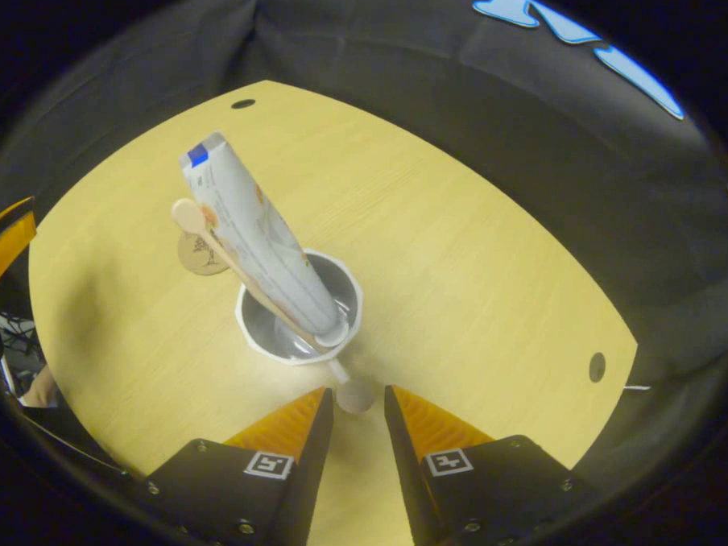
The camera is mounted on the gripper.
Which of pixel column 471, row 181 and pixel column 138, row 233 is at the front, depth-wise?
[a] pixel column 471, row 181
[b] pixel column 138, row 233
b
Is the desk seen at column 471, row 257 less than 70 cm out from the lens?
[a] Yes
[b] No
a
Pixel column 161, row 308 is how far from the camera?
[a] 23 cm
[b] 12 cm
a
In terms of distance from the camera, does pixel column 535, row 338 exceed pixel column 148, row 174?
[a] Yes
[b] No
b
